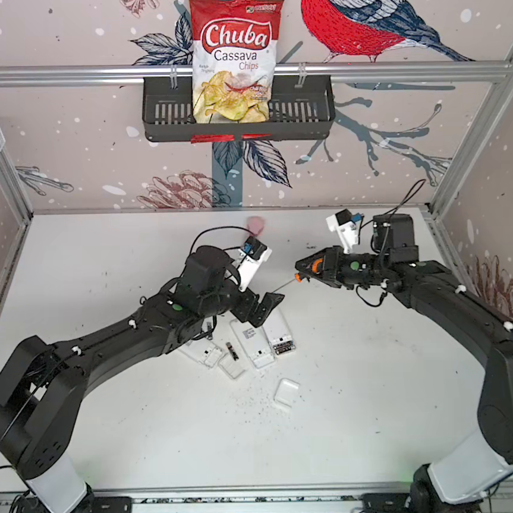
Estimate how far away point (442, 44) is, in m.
0.932
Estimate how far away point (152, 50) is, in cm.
94.0
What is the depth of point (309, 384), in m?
0.904
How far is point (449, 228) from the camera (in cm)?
124.3
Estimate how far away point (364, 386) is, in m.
0.902
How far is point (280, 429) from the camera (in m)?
0.848
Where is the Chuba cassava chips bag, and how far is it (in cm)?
(234, 42), 84.1 cm
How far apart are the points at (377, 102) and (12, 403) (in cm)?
98.2
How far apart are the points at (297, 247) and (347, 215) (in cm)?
33.5
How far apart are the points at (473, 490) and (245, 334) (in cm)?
48.7
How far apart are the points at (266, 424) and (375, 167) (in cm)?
74.6
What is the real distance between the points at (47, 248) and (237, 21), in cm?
74.9
